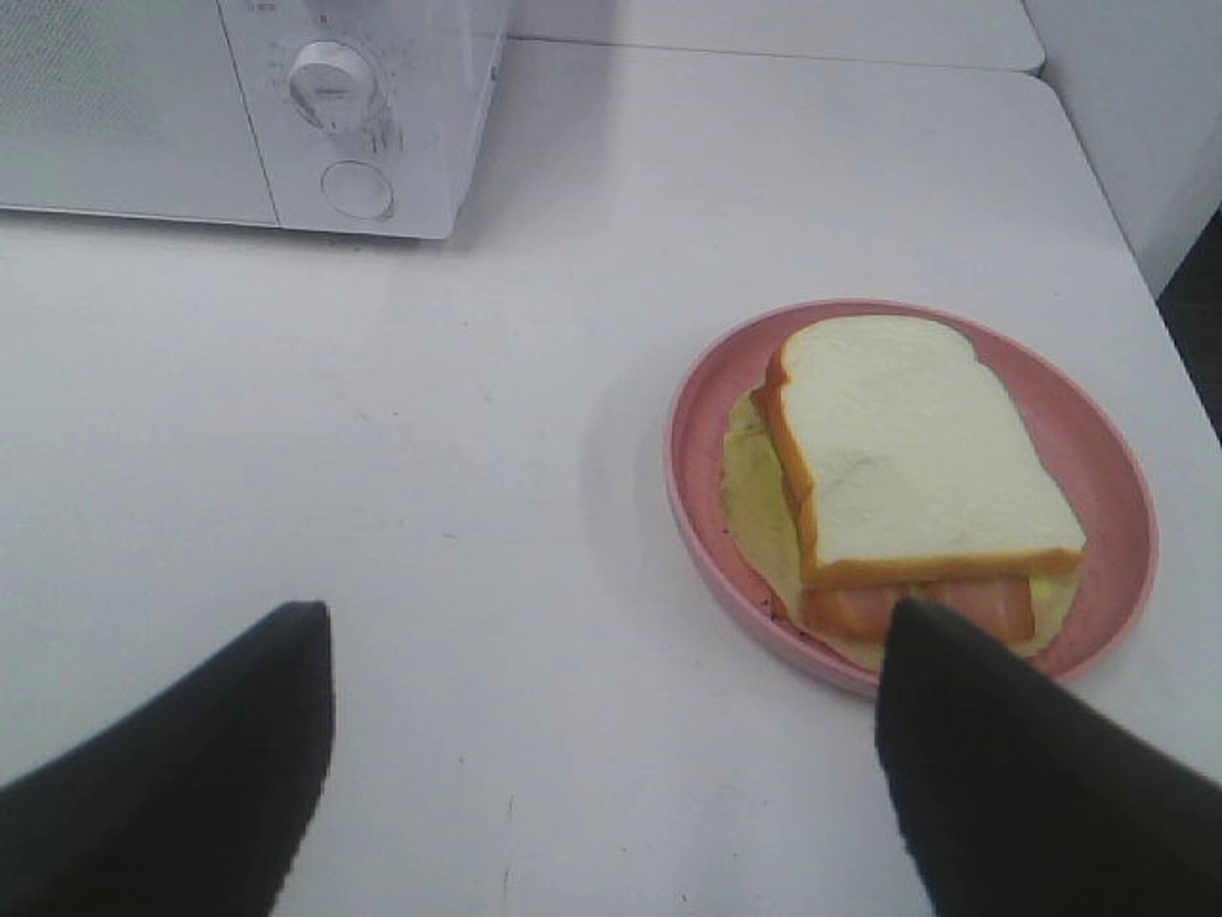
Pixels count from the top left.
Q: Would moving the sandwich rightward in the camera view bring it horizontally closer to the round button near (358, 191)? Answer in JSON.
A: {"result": "no"}
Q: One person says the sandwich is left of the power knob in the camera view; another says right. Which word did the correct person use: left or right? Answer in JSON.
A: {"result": "right"}
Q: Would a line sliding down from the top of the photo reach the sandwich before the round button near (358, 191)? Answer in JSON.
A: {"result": "no"}
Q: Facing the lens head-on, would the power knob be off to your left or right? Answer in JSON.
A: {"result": "right"}
